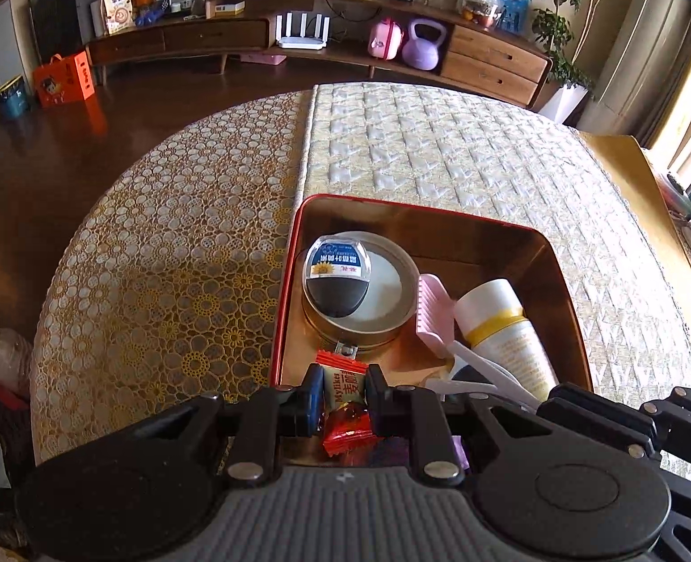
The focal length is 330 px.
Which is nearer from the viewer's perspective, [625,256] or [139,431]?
[139,431]

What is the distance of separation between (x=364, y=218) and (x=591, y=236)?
1.041ft

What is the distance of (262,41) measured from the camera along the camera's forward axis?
1.29m

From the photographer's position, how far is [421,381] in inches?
8.22

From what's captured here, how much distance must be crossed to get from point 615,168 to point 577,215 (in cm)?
31.7

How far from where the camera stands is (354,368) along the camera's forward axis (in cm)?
14.0

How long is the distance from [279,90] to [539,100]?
132.2 centimetres

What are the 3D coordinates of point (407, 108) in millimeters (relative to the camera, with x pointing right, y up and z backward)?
(86, 238, -416)

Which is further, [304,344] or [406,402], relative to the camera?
[304,344]

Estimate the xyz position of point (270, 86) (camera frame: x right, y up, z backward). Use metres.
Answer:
(-0.359, 0.946, -1.400)

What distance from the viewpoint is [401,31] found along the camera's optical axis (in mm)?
1262

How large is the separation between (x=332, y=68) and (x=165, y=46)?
93.2 centimetres

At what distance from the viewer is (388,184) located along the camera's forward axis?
31.8 centimetres

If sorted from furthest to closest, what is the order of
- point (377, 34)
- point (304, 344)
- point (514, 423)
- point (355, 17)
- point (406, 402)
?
point (355, 17)
point (377, 34)
point (304, 344)
point (406, 402)
point (514, 423)

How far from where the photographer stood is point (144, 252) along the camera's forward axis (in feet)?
0.80

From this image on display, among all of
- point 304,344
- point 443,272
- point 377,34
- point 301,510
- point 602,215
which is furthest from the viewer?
point 377,34

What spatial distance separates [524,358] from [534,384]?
1.7 cm

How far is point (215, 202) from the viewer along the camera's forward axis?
283 millimetres

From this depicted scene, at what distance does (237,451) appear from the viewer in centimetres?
6.2

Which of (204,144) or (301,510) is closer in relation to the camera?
(301,510)

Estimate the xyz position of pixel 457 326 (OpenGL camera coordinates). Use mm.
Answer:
(75, -30, -213)

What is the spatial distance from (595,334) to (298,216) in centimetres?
28.8

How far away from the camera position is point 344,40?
4.824ft
